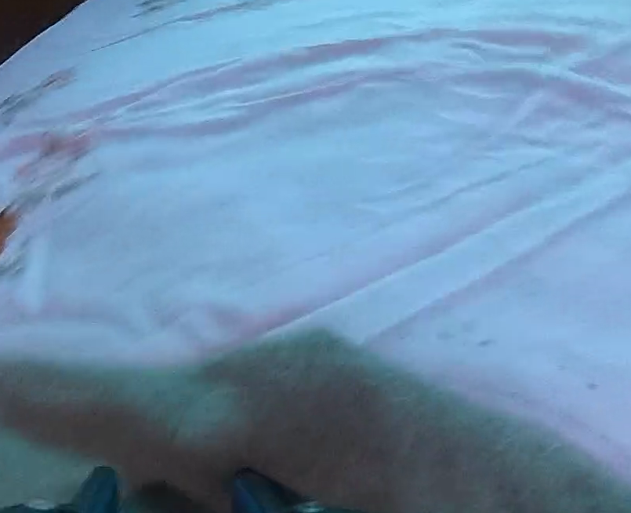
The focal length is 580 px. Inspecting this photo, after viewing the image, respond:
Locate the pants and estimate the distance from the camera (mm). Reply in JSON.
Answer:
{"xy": [389, 425], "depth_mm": 139}

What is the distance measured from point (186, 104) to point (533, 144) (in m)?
0.25

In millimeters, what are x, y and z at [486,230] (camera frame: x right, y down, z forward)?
(66, -11, 217)

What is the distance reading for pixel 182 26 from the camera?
1.958ft

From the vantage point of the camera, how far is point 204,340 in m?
0.21

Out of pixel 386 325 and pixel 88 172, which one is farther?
pixel 88 172

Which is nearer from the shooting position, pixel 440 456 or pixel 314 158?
pixel 440 456

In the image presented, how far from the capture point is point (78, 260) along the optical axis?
286 millimetres

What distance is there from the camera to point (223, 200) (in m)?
0.28

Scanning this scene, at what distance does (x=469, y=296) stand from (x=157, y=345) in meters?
0.12

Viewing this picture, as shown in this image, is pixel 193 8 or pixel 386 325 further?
pixel 193 8

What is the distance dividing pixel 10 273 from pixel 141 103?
0.19 m

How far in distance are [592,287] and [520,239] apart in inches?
1.38

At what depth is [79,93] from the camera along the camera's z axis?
1.710ft

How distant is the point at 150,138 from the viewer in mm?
375

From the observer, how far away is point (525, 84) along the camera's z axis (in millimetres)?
290

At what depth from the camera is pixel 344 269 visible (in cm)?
22.0

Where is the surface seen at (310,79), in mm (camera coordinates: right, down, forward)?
(1, -113, 362)
